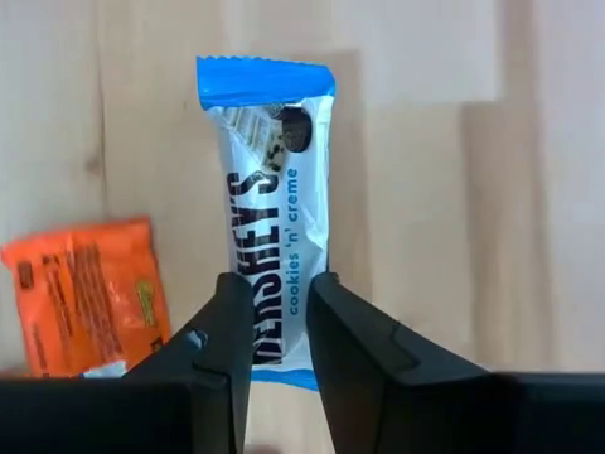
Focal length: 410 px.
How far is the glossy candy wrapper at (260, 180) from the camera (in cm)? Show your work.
Physical span ≈ 7.8 cm
Edge pixels: (252, 380), (266, 58)
Span in pixels = √((266 − 252)² + (380 − 58)²) = 322 px
Distance = focal length × physical span ÷ span in pixels = 410 × 7.8 ÷ 322 = 9.9 cm
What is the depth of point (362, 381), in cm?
7.0
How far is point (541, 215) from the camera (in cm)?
12.9
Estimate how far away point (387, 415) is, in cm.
6.1
